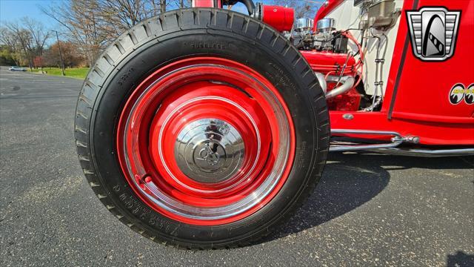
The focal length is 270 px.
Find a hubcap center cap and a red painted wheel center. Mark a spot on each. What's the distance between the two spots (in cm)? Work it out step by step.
Hubcap center cap: at (209, 150), depth ≈ 67.3 cm
Red painted wheel center: at (206, 142), depth ≈ 67.3 cm
Difference in the image plane ≈ 2.4 cm
Depth difference = 67.3 − 67.3 = 0.0 cm
Straight-line distance = √(difference in the image plane² + depth difference²) = √(2.4² + 0.0²) = 2.4 cm
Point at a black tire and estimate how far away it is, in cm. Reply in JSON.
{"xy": [164, 51], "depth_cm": 62.5}
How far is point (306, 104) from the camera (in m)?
0.68
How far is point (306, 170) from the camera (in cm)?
71.1
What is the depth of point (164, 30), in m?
0.63
